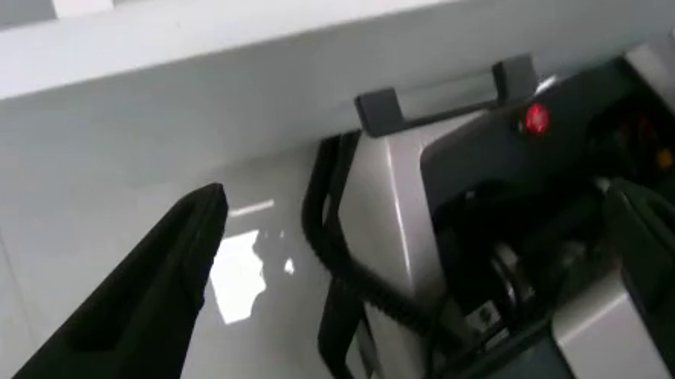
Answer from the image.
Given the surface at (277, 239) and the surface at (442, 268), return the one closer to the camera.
the surface at (442, 268)
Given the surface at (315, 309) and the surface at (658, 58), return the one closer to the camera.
the surface at (658, 58)
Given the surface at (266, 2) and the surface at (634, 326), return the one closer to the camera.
the surface at (266, 2)
